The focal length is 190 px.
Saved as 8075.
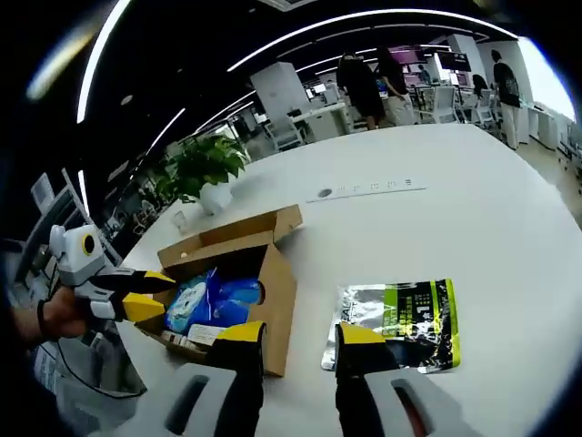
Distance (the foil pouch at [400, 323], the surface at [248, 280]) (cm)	20.8
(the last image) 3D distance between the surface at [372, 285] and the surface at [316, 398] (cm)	16.4
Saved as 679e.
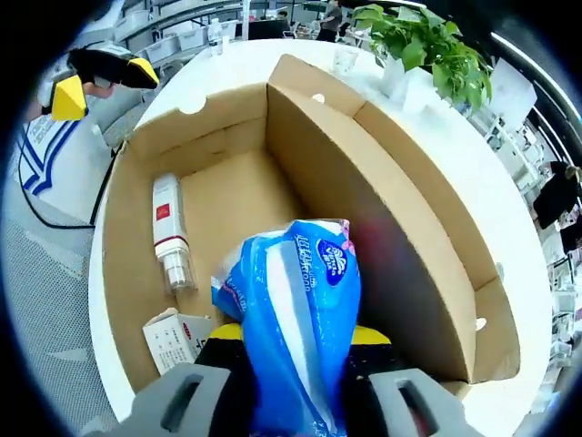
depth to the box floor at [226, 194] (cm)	18.7
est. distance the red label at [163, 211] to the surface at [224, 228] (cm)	6.3
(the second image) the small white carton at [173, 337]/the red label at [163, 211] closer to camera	small white carton
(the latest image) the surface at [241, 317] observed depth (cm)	7.4
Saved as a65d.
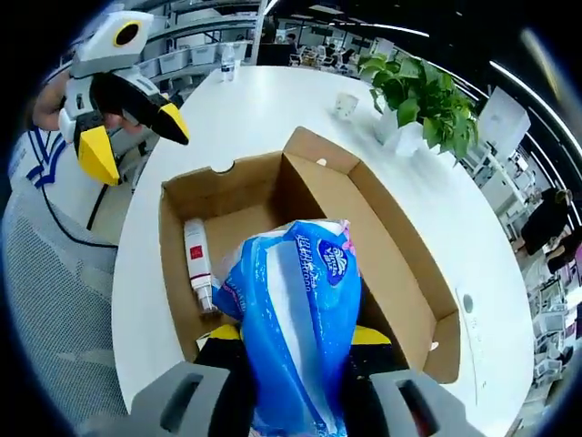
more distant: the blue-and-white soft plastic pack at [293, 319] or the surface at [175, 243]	surface at [175, 243]
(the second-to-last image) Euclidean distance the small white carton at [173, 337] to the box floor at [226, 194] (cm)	14.7
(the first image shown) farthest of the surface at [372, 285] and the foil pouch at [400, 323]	surface at [372, 285]
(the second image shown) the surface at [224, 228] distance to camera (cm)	17.1
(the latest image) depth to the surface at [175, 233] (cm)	18.6
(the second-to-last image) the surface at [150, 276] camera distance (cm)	11.1
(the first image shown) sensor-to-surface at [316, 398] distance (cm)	15.5
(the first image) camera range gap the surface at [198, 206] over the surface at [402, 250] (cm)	68.3
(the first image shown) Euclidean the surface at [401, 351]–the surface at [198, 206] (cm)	106.6
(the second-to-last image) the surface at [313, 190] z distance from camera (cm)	15.9
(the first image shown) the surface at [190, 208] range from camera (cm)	101.1
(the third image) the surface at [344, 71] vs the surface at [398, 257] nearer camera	surface at [398, 257]
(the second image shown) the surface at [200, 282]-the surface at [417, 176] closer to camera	surface at [200, 282]
